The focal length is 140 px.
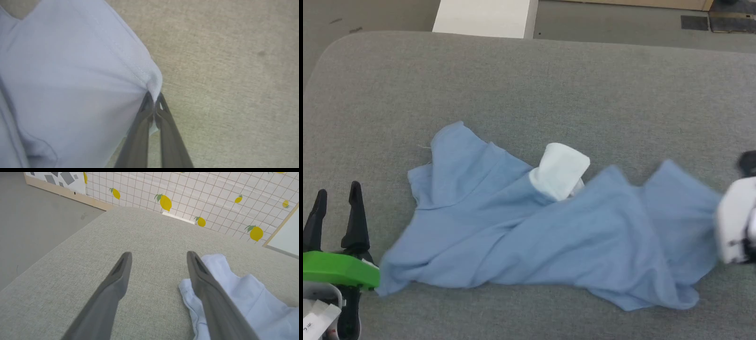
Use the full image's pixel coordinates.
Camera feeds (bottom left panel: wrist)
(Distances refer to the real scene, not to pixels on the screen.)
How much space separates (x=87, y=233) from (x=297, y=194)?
3.015ft

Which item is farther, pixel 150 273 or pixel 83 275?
pixel 150 273

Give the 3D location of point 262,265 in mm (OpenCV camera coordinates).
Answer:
(248, 21, 301)

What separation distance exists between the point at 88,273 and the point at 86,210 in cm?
88.3

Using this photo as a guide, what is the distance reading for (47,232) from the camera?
73.7cm

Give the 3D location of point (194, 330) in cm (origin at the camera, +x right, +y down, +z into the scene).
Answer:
(5.4, 9.0, 17.4)

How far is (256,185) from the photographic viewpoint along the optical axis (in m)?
0.639

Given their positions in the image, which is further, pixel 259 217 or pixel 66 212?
pixel 66 212

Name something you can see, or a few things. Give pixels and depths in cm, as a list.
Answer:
- lemon-print screen (200, 185): 71.0 cm

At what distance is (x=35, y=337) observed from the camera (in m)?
0.144

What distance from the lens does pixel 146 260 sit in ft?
0.822

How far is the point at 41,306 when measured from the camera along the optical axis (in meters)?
0.166

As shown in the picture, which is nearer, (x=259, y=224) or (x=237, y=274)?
(x=237, y=274)

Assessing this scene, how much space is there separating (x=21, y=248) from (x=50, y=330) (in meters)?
0.687

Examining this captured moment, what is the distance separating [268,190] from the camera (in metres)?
0.634

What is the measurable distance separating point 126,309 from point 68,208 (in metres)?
0.986

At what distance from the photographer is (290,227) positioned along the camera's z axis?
2.783ft

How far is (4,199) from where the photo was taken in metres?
0.860
